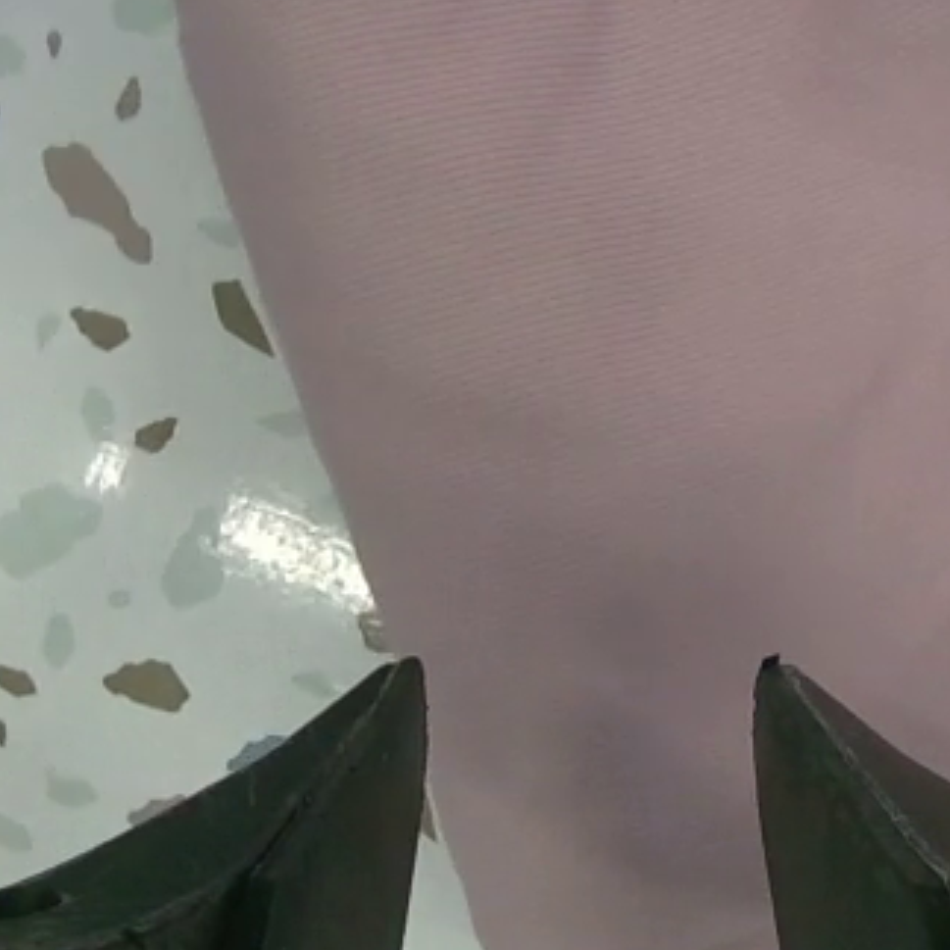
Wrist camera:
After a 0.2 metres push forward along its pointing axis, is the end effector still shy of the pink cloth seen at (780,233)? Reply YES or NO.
NO
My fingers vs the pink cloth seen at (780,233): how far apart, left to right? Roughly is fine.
Right by 0.03 metres
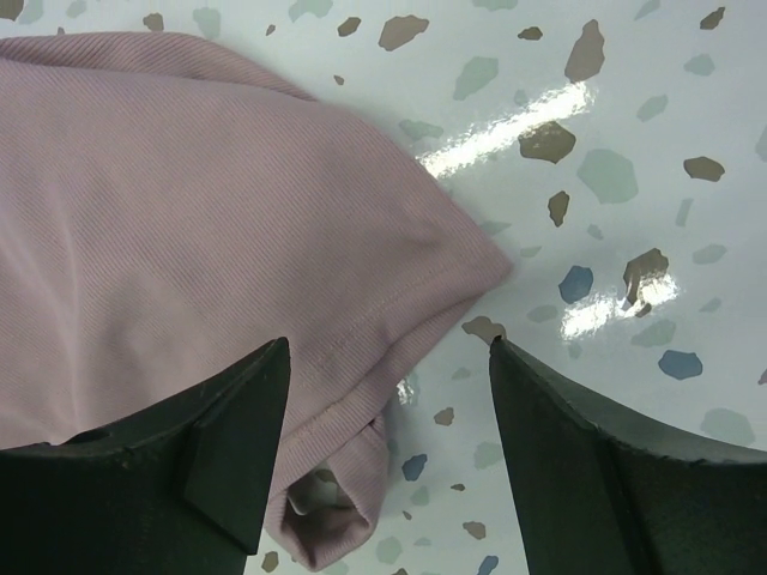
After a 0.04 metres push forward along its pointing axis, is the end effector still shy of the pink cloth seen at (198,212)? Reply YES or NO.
YES
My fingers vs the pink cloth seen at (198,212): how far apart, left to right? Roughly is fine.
Left by 0.07 metres
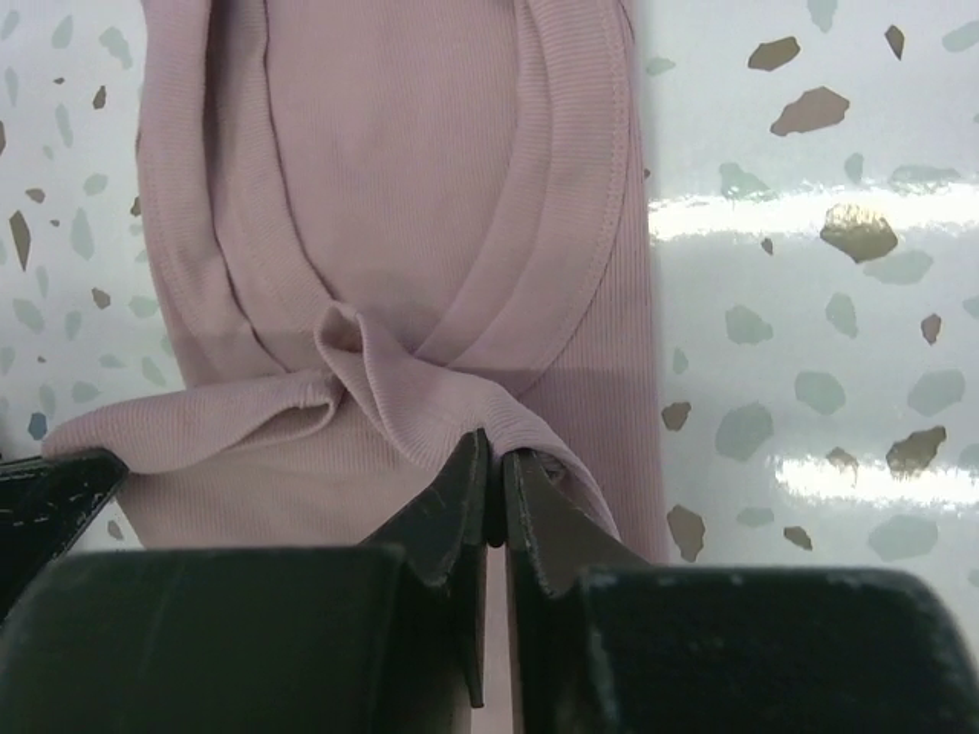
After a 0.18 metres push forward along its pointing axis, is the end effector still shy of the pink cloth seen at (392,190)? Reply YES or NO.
NO
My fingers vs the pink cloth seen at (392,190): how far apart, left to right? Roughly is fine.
Left by 0.04 metres
